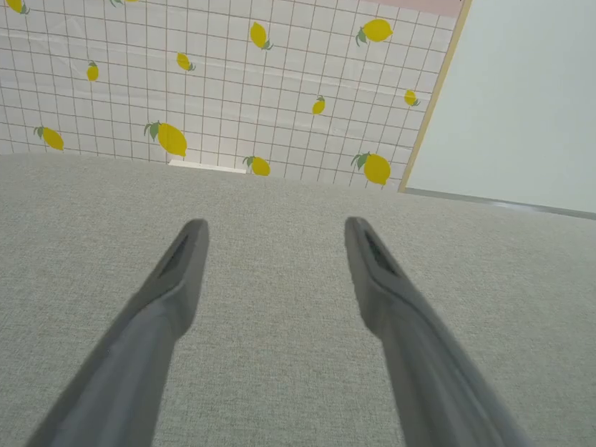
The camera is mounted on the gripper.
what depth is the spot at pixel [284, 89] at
89.7 centimetres
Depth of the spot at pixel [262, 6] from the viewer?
78.9 centimetres
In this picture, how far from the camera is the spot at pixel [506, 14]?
98.7 centimetres
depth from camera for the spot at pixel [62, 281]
26.0 centimetres
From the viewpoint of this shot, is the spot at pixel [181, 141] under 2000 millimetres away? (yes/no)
Yes
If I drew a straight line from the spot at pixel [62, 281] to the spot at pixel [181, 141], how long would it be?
76.6 centimetres
